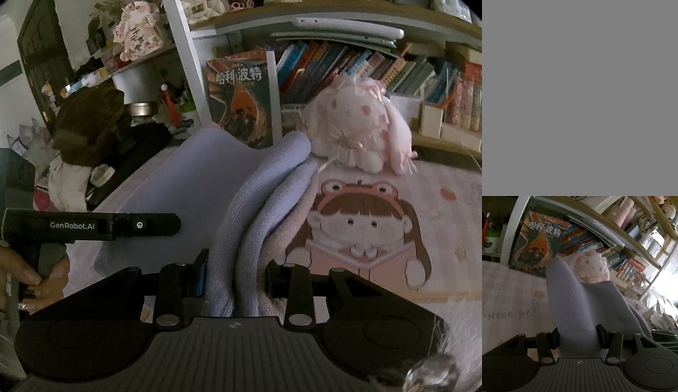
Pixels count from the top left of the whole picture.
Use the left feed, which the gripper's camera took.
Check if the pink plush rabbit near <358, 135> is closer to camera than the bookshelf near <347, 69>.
yes
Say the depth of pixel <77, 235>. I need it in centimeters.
12.7 centimeters
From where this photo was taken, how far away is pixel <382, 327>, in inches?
1.8 inches
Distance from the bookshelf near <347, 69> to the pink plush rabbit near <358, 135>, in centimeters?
18.9 centimeters
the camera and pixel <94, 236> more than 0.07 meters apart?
yes
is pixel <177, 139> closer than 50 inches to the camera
yes
